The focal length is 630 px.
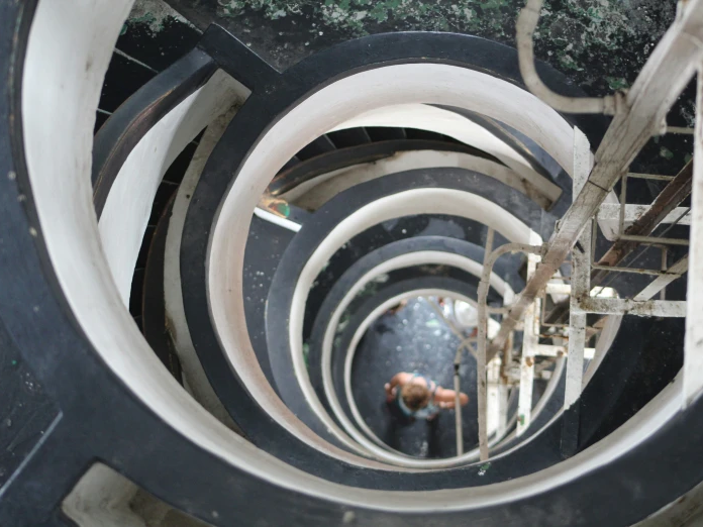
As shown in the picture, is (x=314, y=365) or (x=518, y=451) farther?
(x=314, y=365)

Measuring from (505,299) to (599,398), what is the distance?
12.6 ft

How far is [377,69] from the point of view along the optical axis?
10.9 feet

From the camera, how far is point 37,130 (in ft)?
6.10

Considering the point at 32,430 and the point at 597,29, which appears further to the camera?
the point at 597,29

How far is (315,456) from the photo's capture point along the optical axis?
3064 millimetres

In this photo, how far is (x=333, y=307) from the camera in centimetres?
703

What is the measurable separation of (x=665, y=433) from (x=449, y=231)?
17.6 ft

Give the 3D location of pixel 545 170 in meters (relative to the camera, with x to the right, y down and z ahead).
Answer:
(1.45, -0.70, 4.69)

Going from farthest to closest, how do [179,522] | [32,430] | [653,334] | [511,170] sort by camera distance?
[511,170] > [653,334] > [179,522] > [32,430]

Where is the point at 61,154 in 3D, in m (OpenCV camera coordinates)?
(-0.93, -0.35, 2.01)

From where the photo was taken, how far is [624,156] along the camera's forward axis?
6.88ft

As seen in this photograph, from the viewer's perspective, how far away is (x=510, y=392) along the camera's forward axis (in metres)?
8.86

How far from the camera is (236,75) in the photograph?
3211mm

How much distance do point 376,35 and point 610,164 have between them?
5.05 feet

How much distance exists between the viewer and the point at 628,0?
10.2 ft

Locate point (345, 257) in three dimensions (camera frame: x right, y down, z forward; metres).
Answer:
(-0.06, -0.06, 7.20)

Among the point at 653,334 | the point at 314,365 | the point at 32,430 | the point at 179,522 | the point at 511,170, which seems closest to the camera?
the point at 32,430

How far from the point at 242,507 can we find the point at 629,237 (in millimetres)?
1819

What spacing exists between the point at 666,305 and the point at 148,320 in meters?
2.65

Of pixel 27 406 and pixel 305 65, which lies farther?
pixel 305 65

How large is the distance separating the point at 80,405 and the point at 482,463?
1911 millimetres

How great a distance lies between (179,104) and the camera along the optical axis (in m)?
3.14
